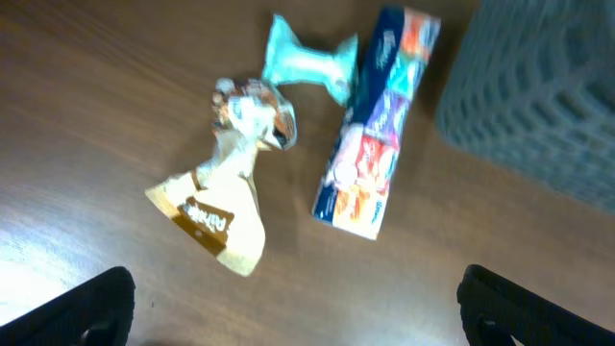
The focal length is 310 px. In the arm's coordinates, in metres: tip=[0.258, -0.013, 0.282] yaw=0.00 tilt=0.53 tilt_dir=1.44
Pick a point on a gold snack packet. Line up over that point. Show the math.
Gold snack packet: pixel (206, 197)
Where the gripper would land: (288, 217)
Offset right in the image ≈ -0.092 m
Offset up in the image ≈ 0.025 m
Image right, in the arm's axes = (cos(yaw), sin(yaw)) = (cos(0.00), sin(0.00)) = (1.000, 0.000)
Image up, in the arm's axes = (-sin(yaw), cos(yaw)) = (0.000, 1.000)
Move = offset right × image right + offset up × image up = -0.092 × (1.000, 0.000) + 0.025 × (0.000, 1.000) = (-0.092, 0.025) m
New position = tip + move = (0.258, -0.013) + (-0.092, 0.025) = (0.166, 0.012) m
Length of the move = √((-0.092)² + 0.025²) = 0.095 m
Already lined up (within 0.02 m)? 0.095 ≥ 0.02, so no
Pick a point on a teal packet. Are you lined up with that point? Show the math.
Teal packet: pixel (298, 63)
Where the gripper would land: (288, 217)
Offset right in the image ≈ 0.009 m
Offset up in the image ≈ 0.181 m
Image right, in the arm's axes = (cos(yaw), sin(yaw)) = (cos(0.00), sin(0.00)) = (1.000, 0.000)
Image up, in the arm's axes = (-sin(yaw), cos(yaw)) = (0.000, 1.000)
Move = offset right × image right + offset up × image up = 0.009 × (1.000, 0.000) + 0.181 × (0.000, 1.000) = (0.009, 0.181) m
New position = tip + move = (0.258, -0.013) + (0.009, 0.181) = (0.267, 0.168) m
Length of the move = √(0.009² + 0.181²) = 0.181 m
Lined up (within 0.02 m)? 0.181 ≥ 0.02, so no
